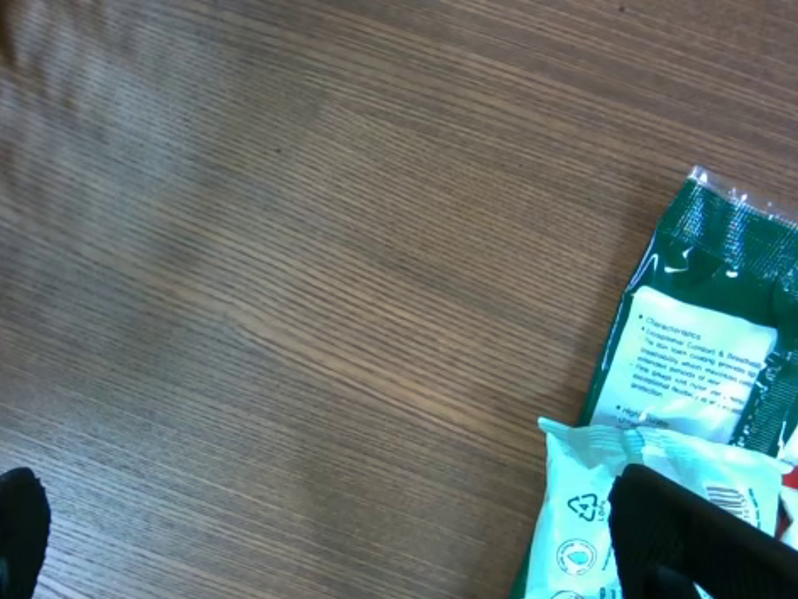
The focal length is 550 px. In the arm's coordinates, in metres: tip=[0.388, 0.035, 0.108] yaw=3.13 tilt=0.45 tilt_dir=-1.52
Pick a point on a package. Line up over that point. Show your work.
Package: at (731, 474)
Where the gripper would land: (340, 390)
Offset right in the image ≈ 0.136 m
Offset up in the image ≈ -0.024 m
Image right, in the arm's axes = (cos(yaw), sin(yaw)) = (cos(3.13), sin(3.13)) = (-1.000, 0.012)
Image up, in the arm's axes = (-sin(yaw), cos(yaw)) = (-0.012, -1.000)
Move = offset right × image right + offset up × image up = 0.136 × (-1.000, 0.012) + (-0.024) × (-0.012, -1.000) = (-0.136, 0.026) m
Target = tip + move = (0.388, 0.035) + (-0.136, 0.026) = (0.252, 0.061) m
Length of the move = √((-0.136)² + 0.026²) = 0.138 m
Lined up to begin with (within 0.02 m)? 0.138 ≥ 0.02, so no
